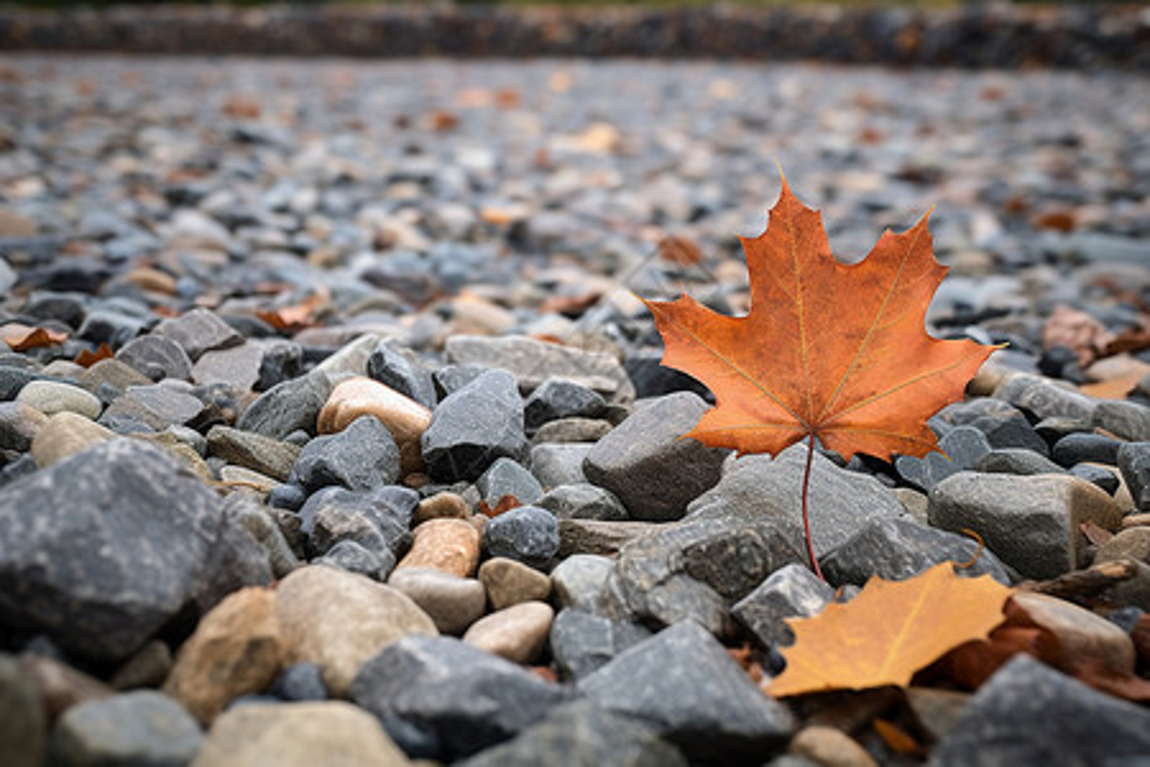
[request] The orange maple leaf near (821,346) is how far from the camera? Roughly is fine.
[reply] 34 cm
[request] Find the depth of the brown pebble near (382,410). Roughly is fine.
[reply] 40 cm
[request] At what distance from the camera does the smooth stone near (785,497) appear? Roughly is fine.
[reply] 36 cm
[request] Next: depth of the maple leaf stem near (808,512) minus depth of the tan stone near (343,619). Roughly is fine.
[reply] 6 cm
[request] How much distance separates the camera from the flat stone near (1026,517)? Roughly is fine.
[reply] 34 cm
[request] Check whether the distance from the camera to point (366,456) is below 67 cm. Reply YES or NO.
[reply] YES
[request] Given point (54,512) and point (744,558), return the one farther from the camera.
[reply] point (744,558)
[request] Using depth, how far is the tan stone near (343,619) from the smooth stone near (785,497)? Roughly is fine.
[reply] 14 cm
